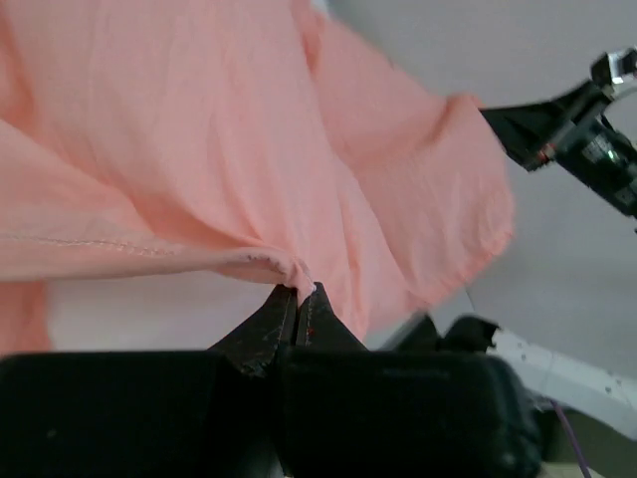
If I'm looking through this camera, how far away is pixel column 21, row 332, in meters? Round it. 0.31 m.
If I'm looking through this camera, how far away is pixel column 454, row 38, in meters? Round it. 0.77 m.
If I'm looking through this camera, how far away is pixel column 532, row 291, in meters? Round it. 0.81 m.
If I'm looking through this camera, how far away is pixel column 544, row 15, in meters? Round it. 0.67 m.
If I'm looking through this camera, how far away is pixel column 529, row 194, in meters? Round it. 0.77 m.
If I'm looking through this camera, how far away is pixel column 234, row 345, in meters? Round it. 0.08 m.
